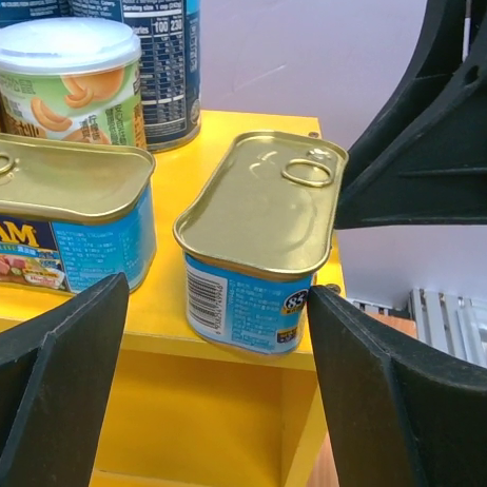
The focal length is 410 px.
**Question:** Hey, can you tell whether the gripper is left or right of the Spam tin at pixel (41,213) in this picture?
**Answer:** right

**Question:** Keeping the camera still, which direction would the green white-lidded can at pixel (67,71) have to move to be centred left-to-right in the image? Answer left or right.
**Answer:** right

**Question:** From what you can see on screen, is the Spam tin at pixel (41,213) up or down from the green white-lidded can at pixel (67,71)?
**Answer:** down

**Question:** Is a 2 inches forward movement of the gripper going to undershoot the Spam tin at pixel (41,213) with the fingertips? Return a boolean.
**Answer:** false

